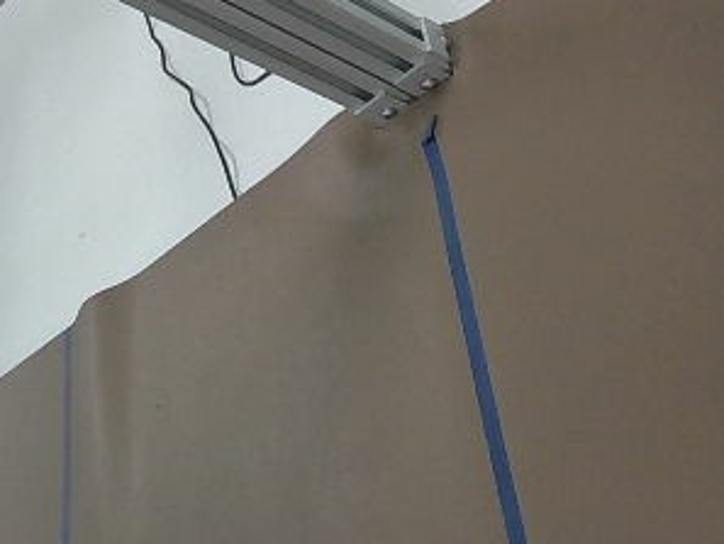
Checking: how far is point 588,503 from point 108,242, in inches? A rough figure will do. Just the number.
28

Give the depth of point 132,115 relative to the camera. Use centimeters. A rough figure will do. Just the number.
115

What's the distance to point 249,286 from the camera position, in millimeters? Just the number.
740

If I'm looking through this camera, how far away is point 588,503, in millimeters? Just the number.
515

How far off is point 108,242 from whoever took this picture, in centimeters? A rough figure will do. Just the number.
111

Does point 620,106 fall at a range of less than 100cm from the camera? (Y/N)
Y.

